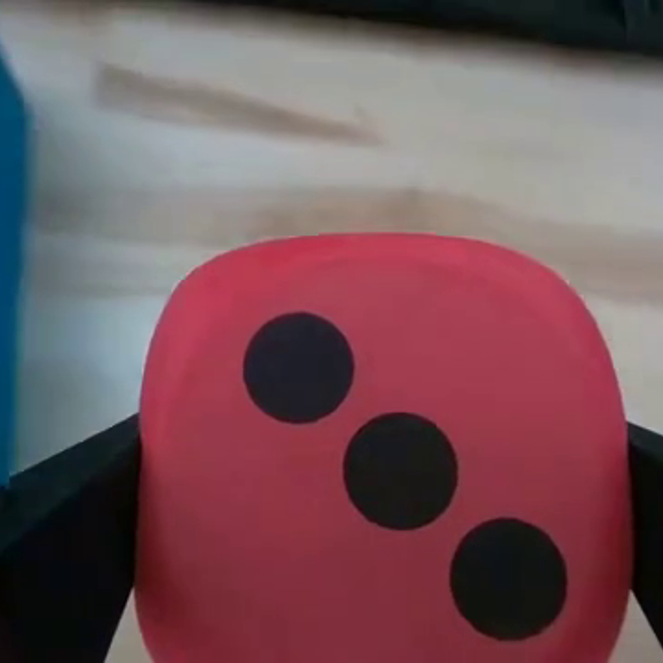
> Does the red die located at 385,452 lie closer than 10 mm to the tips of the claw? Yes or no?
No
